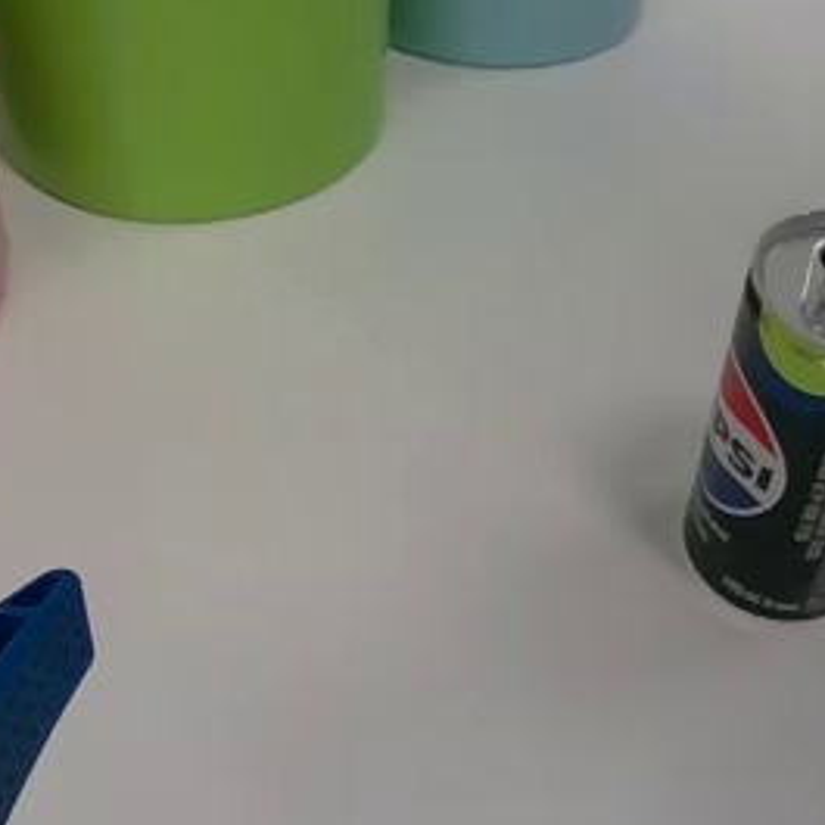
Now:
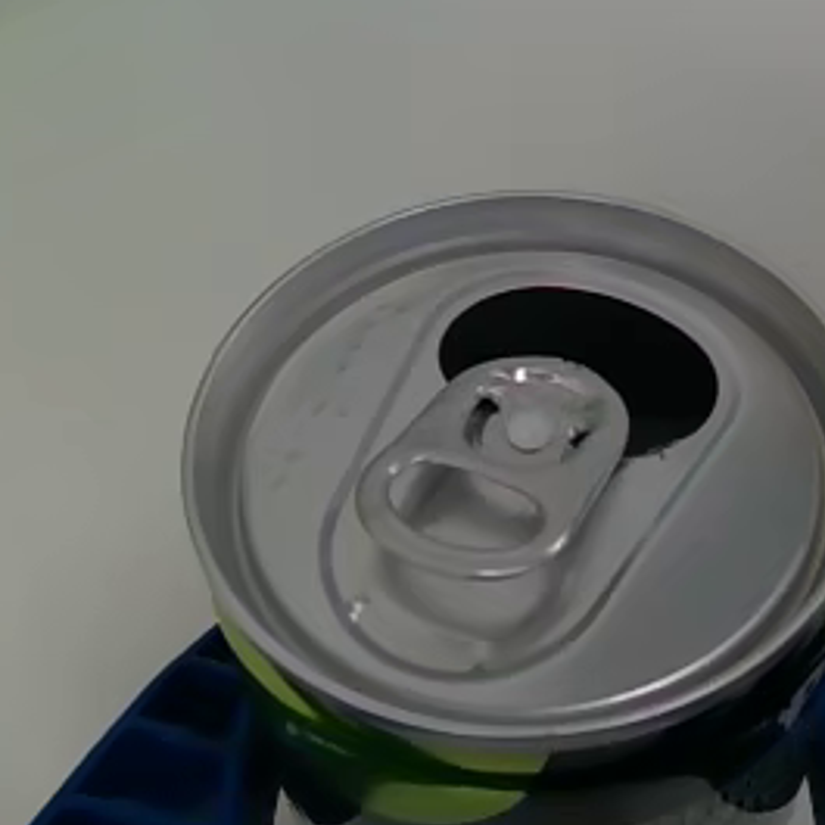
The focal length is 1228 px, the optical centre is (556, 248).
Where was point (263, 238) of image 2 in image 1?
[577, 252]
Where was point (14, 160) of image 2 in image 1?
[431, 205]
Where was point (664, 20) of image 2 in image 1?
[799, 137]
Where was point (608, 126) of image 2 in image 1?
[768, 199]
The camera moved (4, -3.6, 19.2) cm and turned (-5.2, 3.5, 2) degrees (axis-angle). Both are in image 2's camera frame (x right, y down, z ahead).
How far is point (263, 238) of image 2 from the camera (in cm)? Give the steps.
Match in image 1: (577, 252)
Lens distortion: small
Without the rotation = (577, 252) rotated by (5.2, -3.5, -2) degrees = (500, 141)
Disparity in x = 500 − 263 = 237 px
Pixels from centre = 500 − 556 = -56 px
Depth = (focal length × move right − pixels from centre × move ahead) / disparity = (1228 × 4 − (-56) × 19.2) / 237 = (4912 − (-1075.2)) / 237 = 5987.2 / 237 = 25.3 cm
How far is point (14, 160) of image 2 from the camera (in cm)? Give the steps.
Match in image 1: (431, 205)
Lens distortion: small
Without the rotation = (431, 205) rotated by (5.2, -3.5, -2) degrees = (350, 98)
Disparity in x = 350 − 14 = 336 px
Pixels from centre = 350 − 556 = -206 px
Depth = (focal length × move right − pixels from centre × move ahead) / disparity = (1228 × 4 − (-206) × 19.2) / 336 = (4912 − (-3955.2)) / 336 = 8867.2 / 336 = 26.4 cm
